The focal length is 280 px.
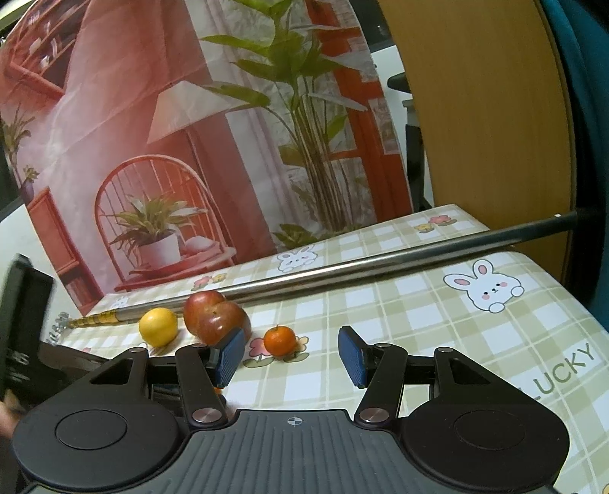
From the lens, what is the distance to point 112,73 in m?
0.53

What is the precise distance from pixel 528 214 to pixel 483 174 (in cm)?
10.9

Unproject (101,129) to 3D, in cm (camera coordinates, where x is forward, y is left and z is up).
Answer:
(60.3, 54.2, 38.6)

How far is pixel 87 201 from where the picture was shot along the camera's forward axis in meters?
0.70

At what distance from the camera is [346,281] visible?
37.4cm

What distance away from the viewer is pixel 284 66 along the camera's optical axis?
21.86 inches

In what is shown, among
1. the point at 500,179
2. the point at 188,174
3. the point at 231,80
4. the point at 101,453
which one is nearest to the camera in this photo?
the point at 101,453

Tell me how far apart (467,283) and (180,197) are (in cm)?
69.0

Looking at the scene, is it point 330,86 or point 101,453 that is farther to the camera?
point 330,86

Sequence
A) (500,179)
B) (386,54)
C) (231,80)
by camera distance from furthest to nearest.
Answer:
(386,54) > (231,80) > (500,179)

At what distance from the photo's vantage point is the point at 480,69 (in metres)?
0.29

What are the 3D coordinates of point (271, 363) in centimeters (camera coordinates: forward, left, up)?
(29.5, 2.4, -10.6)

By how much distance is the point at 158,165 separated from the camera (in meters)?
0.66

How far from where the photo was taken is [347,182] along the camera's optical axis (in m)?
0.68

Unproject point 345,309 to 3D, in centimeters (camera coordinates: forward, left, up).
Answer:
(33.3, -6.2, -5.3)

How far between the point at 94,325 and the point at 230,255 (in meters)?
0.42

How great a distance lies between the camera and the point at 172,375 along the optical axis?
3.48 inches

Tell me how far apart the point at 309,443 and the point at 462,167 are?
1.782 ft

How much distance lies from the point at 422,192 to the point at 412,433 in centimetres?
102.8

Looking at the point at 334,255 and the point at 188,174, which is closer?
the point at 334,255

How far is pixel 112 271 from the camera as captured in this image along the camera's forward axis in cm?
81.4

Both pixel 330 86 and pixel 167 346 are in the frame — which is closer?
pixel 167 346

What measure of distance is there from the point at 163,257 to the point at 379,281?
0.66 meters
